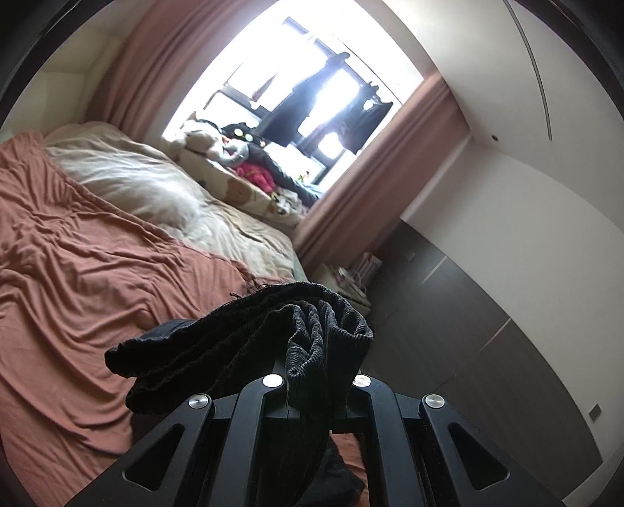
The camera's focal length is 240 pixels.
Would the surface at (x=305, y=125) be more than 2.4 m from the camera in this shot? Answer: no
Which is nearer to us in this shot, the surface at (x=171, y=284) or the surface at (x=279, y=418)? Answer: surface at (x=279, y=418)
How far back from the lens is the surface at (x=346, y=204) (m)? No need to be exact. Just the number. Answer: 1.7
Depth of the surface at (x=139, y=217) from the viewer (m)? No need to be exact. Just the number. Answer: 0.7
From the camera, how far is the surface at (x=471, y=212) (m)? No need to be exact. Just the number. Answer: 1.6
